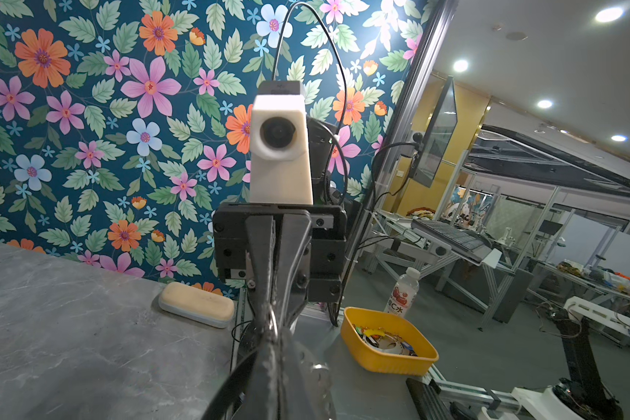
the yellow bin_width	25.6 cm.
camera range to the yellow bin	59.1 cm.
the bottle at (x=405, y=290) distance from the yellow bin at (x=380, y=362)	28.2 cm.
